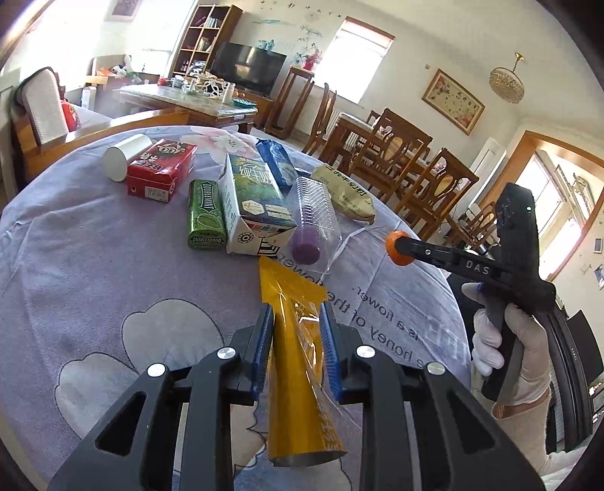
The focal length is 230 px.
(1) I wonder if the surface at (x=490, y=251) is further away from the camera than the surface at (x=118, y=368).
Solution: Yep
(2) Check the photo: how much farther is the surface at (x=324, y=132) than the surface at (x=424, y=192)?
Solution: Around 0.61 m
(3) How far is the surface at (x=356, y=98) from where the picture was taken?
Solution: Around 2.94 m
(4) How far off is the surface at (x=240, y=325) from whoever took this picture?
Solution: Around 0.14 m
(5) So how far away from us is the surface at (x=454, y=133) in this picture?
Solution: Around 2.68 m
